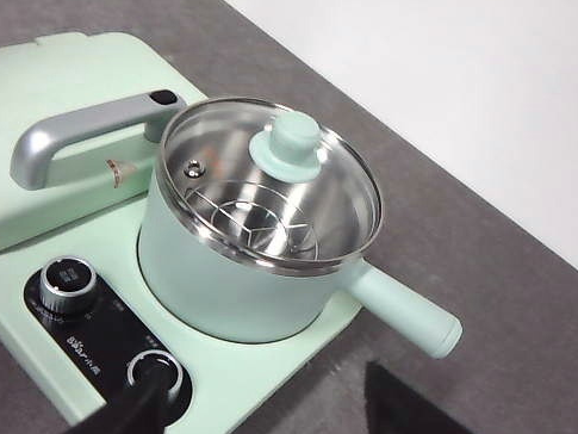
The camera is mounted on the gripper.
Q1. If the dial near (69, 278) is tapped gently on its right side as the camera sees it, so it shifts a bit, are the lid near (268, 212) and the dial further apart or closer together afterwards?
A1. Further apart

Q2. Moving a pointer rightward across the image, is the lid reached after the dial?
A2. Yes

Q3. If the photo were rotated 90 degrees clockwise, which would be further left: the lid or the dial?
A3. The dial

